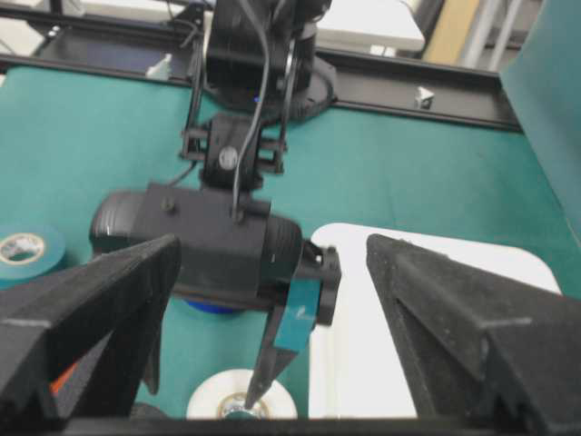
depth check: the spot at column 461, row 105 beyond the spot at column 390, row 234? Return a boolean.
True
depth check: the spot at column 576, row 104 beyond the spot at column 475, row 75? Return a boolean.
False
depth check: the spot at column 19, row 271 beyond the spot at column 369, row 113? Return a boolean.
False
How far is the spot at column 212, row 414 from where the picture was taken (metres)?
0.394 m.
